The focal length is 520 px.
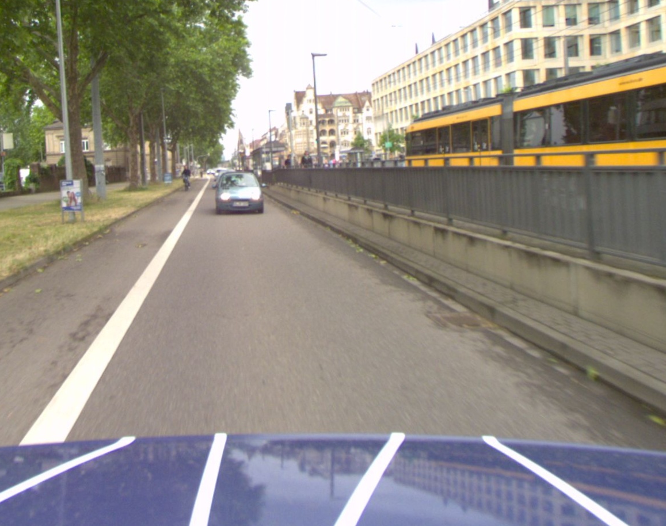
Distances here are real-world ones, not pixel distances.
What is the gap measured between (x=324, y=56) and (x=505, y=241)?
12.3m

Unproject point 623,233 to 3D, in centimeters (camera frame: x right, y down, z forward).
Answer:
(219, -28, 472)

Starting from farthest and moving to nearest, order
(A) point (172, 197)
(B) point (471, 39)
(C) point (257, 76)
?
(B) point (471, 39)
(C) point (257, 76)
(A) point (172, 197)

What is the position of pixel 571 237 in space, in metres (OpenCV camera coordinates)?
(2.04, -0.28, 5.30)

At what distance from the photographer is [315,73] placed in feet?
55.0

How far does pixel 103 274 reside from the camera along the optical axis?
321 inches

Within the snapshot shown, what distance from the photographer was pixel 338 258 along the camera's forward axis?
9.65m

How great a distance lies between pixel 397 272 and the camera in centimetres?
817

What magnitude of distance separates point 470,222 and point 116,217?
467 inches

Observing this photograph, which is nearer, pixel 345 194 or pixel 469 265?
pixel 469 265

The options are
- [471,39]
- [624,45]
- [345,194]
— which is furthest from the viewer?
[471,39]

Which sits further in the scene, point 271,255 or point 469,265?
point 271,255

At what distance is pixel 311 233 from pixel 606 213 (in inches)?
334

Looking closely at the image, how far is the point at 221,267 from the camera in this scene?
875cm

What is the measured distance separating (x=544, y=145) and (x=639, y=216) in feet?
52.4

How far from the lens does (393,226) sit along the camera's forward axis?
31.8ft

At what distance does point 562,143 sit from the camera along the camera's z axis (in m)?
18.4

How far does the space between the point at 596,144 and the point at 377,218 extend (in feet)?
32.0

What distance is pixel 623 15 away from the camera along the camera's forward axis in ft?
210

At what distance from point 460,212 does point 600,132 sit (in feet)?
38.9

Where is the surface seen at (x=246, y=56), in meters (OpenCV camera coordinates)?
(-6.34, -14.91, 35.88)

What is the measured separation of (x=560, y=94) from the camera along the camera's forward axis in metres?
18.1

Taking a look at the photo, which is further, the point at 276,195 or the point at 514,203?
the point at 276,195
